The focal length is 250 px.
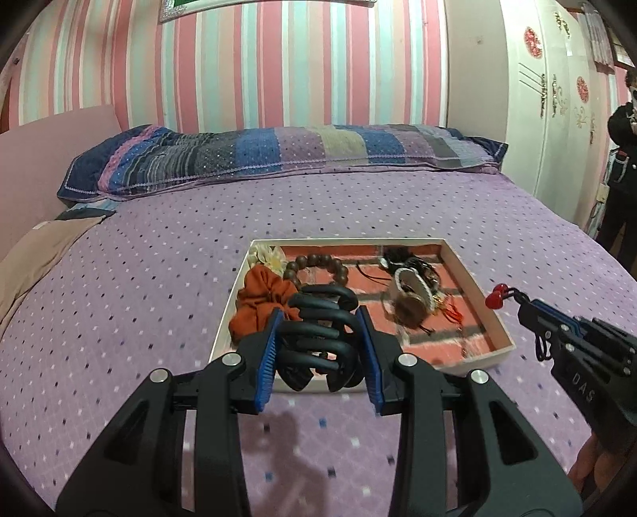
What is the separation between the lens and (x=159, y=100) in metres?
1.10

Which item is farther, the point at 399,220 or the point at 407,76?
the point at 407,76

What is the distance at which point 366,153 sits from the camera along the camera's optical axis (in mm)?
883

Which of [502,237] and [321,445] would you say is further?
[502,237]

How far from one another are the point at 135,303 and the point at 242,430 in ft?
0.91

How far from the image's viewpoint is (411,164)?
92.0 cm

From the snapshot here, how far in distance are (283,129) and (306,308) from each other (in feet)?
3.95

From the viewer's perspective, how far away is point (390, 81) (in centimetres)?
125.0

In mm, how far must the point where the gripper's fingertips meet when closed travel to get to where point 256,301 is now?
164

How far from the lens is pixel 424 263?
35.1 centimetres

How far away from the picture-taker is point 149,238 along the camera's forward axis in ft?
1.60

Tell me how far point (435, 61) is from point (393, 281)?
1758mm

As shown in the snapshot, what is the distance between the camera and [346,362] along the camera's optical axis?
0.287ft

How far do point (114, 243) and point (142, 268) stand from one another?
20.0cm

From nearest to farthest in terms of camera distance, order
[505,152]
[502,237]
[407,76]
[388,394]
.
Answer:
[388,394]
[502,237]
[505,152]
[407,76]

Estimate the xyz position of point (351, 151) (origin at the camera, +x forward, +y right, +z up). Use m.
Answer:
(0.874, 0.126, 0.389)

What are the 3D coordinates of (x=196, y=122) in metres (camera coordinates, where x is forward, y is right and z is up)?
(1.244, -0.757, 0.819)

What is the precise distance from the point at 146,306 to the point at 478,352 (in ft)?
1.56

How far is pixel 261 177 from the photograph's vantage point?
831mm

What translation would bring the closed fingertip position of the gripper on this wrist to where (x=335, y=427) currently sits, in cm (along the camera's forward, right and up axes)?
(5.5, 1.6, -12.5)

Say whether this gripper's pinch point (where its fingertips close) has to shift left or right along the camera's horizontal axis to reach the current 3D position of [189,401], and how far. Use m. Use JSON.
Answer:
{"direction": "left", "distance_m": 0.039}

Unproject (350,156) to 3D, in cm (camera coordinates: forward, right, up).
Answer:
(87.4, 12.0, 36.5)

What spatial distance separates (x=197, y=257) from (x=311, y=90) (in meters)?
1.30

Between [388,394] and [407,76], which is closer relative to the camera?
[388,394]

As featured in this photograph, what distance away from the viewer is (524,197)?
0.74m

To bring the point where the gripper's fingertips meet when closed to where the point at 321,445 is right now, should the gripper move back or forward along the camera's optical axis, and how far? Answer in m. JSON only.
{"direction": "forward", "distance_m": 0.039}

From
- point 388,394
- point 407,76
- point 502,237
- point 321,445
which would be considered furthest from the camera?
point 407,76
